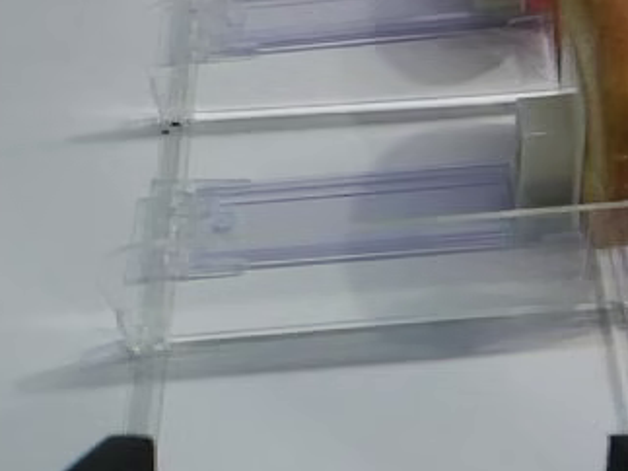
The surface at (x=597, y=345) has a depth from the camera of 306 millimeters.
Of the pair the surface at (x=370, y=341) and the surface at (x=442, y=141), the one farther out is the surface at (x=442, y=141).
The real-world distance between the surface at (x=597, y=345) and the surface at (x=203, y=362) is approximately 132 millimeters.
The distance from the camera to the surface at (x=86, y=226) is 369 millimeters.
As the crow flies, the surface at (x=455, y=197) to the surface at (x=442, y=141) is 29 millimeters.
